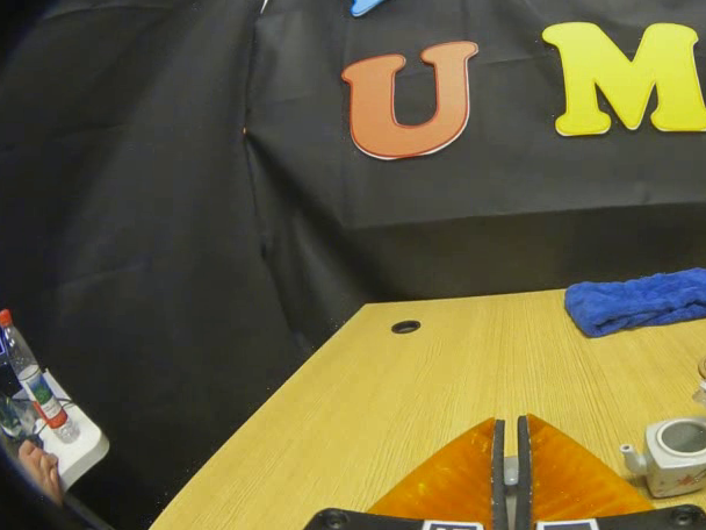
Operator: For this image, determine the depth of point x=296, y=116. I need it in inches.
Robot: 31.1 inches.
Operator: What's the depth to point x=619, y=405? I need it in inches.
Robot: 10.6 inches.
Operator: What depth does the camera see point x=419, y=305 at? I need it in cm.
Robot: 73.1 centimetres.
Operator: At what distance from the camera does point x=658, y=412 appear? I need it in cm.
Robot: 23.2 centimetres.
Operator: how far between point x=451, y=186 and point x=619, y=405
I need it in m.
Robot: 0.525 metres.
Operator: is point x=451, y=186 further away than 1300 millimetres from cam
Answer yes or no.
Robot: No.
